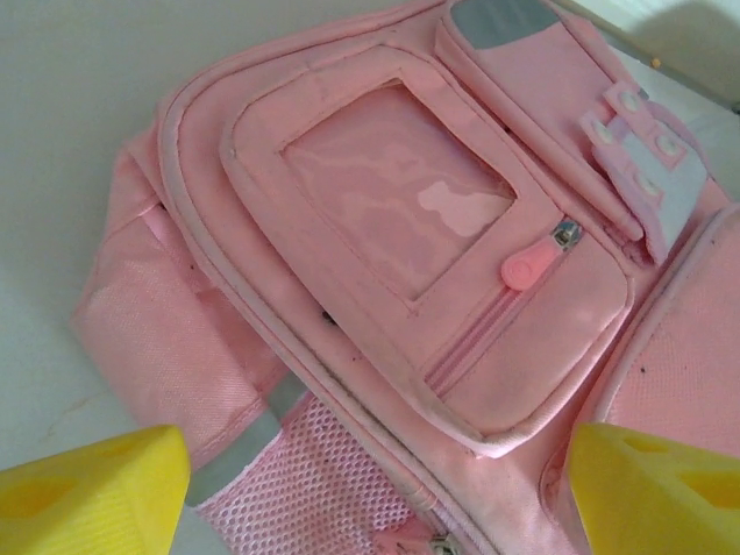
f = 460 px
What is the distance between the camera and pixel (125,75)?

approximately 8.4 in

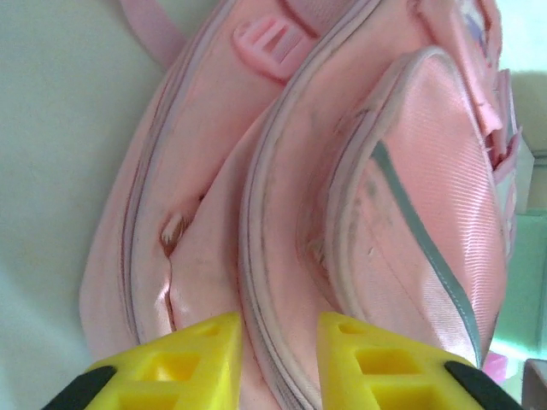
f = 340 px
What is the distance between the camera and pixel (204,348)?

approximately 2.8 in

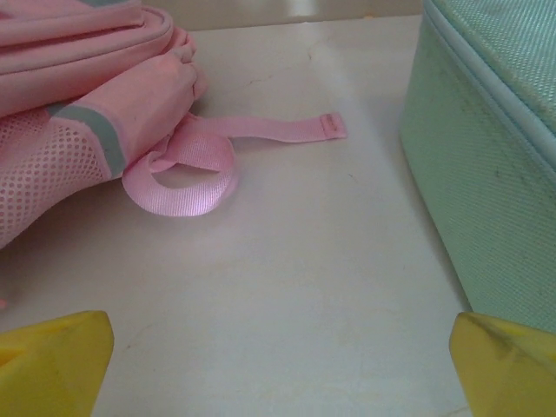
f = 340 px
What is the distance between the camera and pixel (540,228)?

approximately 4.2 in

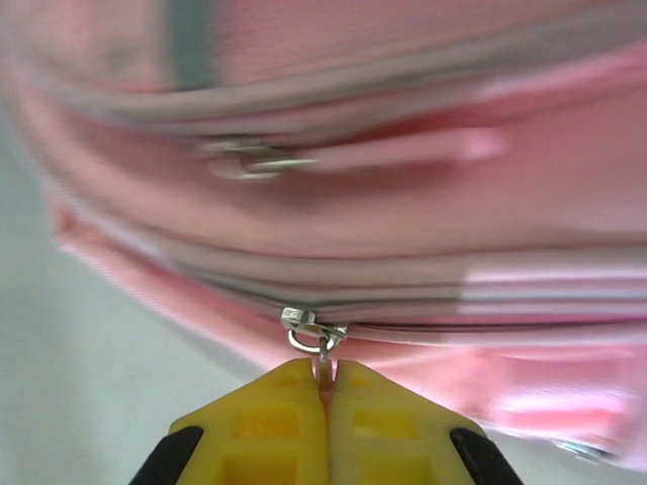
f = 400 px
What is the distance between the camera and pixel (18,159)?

approximately 10.2 in

